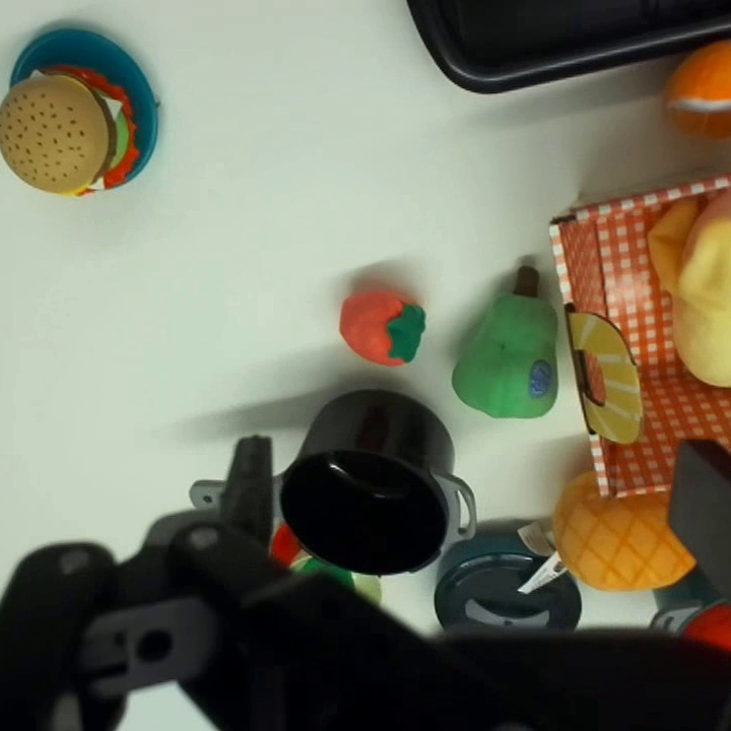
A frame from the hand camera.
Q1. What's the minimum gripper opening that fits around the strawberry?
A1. 55 millimetres.

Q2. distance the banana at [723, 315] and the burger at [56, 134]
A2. 392 millimetres.

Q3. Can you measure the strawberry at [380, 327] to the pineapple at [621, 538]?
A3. 214 millimetres.

